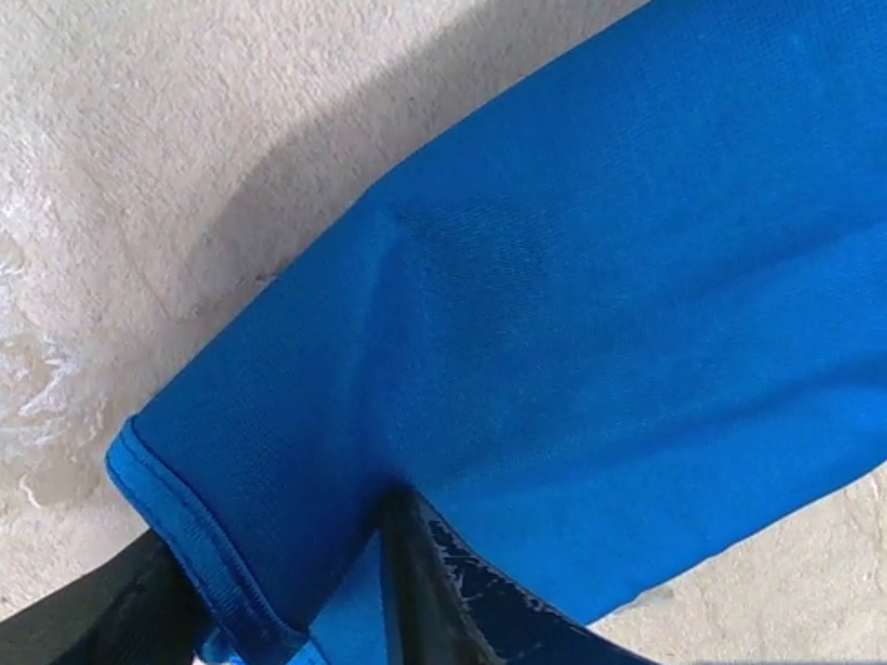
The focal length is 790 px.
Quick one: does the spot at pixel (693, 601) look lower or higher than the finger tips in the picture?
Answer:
Lower.
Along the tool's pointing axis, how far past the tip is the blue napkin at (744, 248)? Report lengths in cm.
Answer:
2.2 centimeters.
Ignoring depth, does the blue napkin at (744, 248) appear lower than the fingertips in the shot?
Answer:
No.
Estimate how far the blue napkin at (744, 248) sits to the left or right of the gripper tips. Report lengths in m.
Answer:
0.074 meters to the right.
